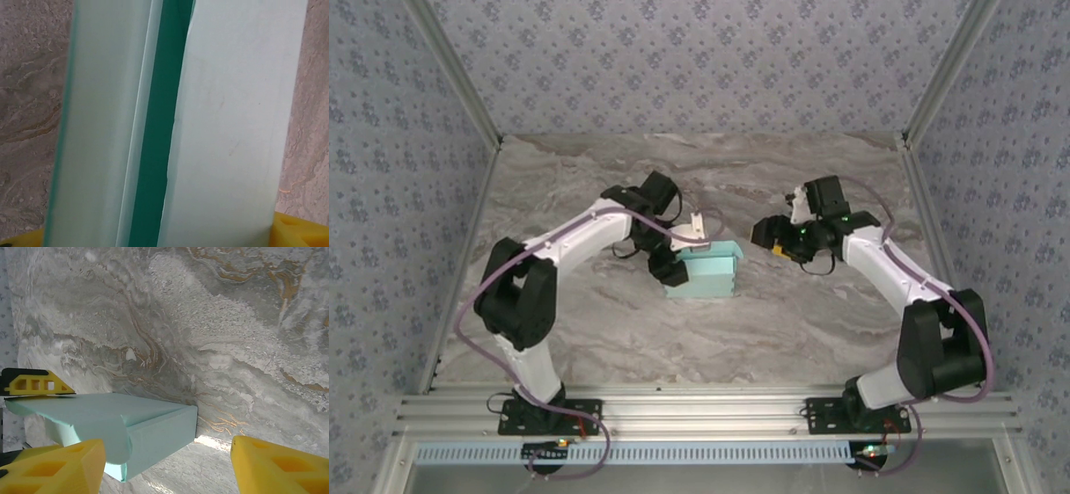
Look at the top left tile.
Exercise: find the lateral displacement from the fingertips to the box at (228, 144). right 0.012 m
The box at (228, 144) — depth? 0.069 m
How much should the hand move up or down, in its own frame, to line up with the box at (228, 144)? up 0.040 m
